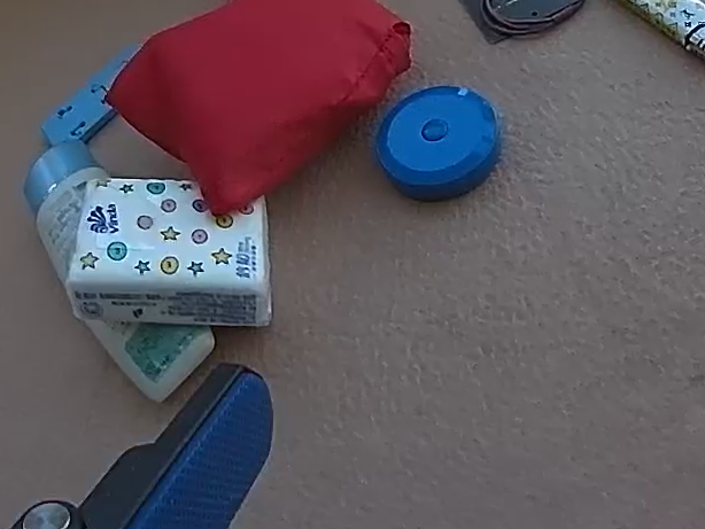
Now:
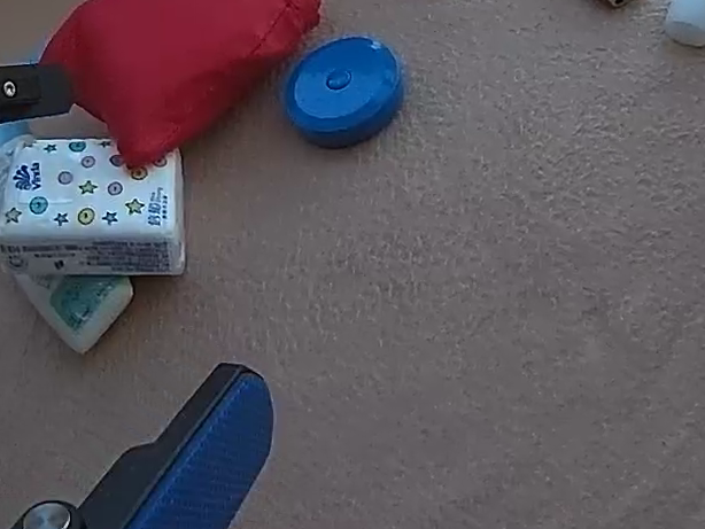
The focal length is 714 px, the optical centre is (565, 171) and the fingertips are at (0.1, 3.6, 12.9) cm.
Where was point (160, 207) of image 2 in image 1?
[248, 257]
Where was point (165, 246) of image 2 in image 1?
[254, 298]
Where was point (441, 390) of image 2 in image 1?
[548, 456]
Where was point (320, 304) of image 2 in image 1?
[420, 364]
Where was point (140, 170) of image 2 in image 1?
[226, 218]
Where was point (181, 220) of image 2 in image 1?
[269, 271]
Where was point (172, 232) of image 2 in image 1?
[261, 284]
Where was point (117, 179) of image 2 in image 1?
[201, 226]
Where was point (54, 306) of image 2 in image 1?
[130, 354]
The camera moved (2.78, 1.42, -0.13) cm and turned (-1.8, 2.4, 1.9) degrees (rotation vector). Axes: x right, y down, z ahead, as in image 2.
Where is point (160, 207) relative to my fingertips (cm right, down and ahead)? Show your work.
Match in image 1: (248, 257)
Lens distortion: too large to triangulate
Depth by eye ≈ 22.6 cm
Right of the camera ≈ -14.5 cm
Down from the camera ≈ 1.3 cm
Offset = (right, down, depth) - fingertips = (-14.5, 1.3, 22.6) - (0.1, 3.6, 12.9) = (-14.6, -2.3, 9.7) cm
Would closing now pinch that exact spot? no
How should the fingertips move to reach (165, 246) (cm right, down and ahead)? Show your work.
Match in image 1: (254, 298)
Lens distortion: too large to triangulate
Depth by eye ≈ 22.4 cm
Right of the camera ≈ -14.2 cm
Down from the camera ≈ 2.7 cm
Offset = (right, down, depth) - fingertips = (-14.2, 2.7, 22.4) - (0.1, 3.6, 12.9) = (-14.3, -0.9, 9.5) cm
Would closing now pinch that exact spot? no
